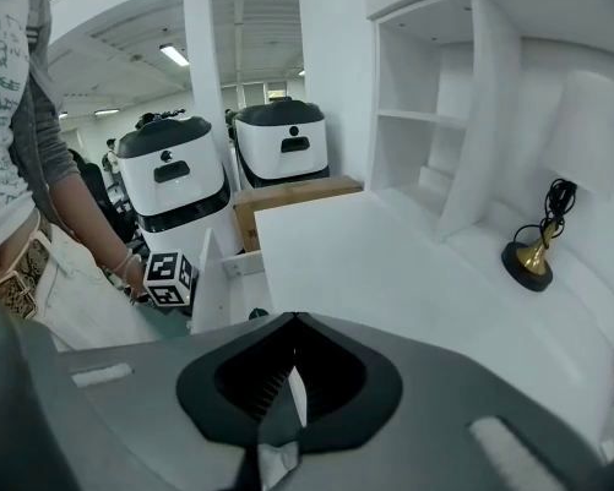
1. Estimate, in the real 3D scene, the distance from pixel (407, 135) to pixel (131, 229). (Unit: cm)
approximately 181.2 centimetres
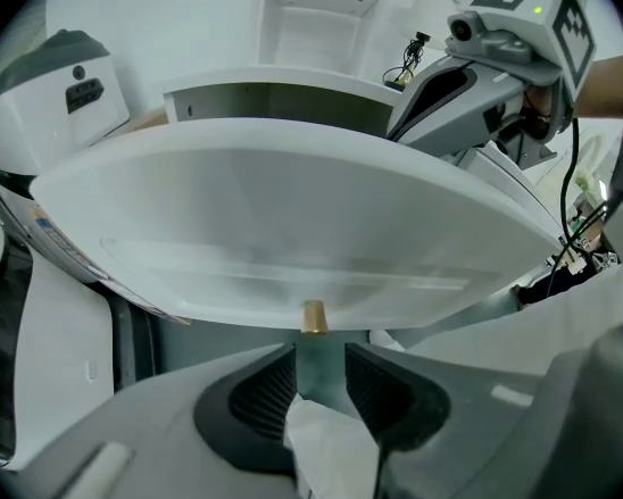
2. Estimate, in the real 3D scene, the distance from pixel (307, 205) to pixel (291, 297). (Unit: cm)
approximately 7.6 centimetres
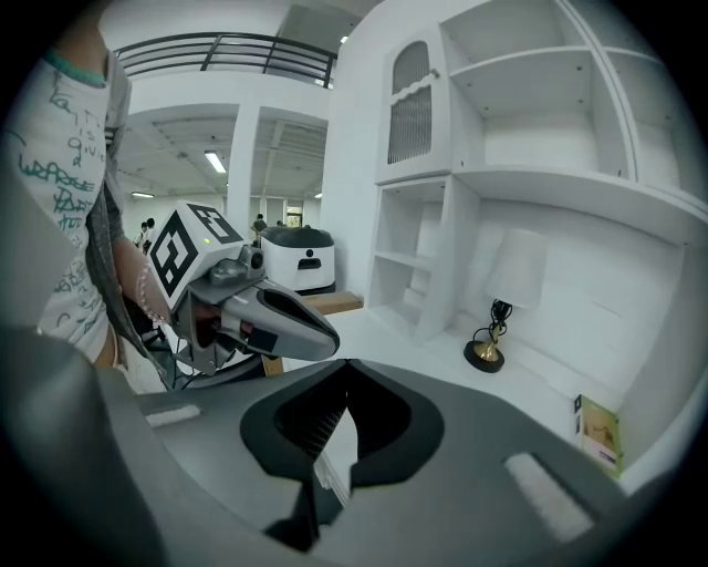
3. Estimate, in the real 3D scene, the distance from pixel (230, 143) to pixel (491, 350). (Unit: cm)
approximately 370.4 centimetres
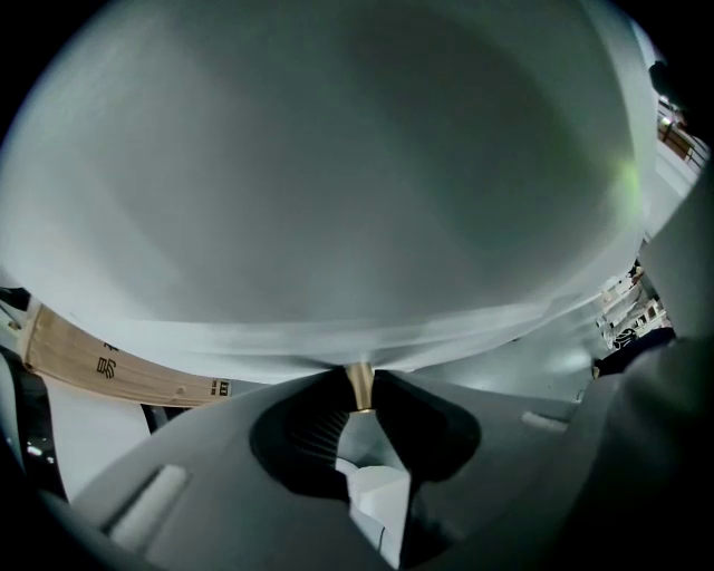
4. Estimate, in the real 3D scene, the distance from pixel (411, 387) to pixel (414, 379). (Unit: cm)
approximately 0.8 centimetres
